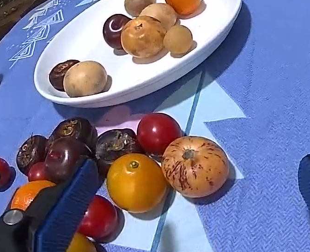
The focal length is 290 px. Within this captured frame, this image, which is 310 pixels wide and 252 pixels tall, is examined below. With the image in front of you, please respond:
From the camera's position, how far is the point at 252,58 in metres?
0.238

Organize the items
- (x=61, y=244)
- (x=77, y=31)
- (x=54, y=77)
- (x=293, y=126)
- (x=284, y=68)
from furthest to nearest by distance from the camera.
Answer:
(x=77, y=31), (x=54, y=77), (x=284, y=68), (x=293, y=126), (x=61, y=244)

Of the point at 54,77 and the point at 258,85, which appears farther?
the point at 54,77

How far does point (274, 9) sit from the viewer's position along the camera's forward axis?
27.3 centimetres

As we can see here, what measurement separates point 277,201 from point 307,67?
4.66 inches

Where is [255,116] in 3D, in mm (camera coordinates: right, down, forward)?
(73, -6, 198)

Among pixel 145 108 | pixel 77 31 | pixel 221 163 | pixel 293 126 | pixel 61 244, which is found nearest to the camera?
pixel 61 244

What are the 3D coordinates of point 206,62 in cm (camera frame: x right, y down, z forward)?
(4.8, -6.0, 26.0)

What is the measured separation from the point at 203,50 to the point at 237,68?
0.135ft

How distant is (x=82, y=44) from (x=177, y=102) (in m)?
0.203

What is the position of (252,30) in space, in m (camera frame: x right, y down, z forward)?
(0.097, -0.096, 0.265)

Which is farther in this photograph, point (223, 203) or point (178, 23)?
point (178, 23)

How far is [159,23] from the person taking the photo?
268 millimetres

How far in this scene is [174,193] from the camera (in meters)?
0.187

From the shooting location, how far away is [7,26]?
1.117 m

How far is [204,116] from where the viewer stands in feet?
0.720

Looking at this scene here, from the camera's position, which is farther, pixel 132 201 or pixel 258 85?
pixel 258 85

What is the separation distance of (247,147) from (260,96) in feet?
0.155

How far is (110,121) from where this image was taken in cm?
26.2

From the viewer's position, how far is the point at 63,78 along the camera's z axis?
294 mm

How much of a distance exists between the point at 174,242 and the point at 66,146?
0.332 ft

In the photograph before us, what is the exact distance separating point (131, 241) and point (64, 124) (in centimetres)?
12.3

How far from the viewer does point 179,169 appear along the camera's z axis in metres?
0.161
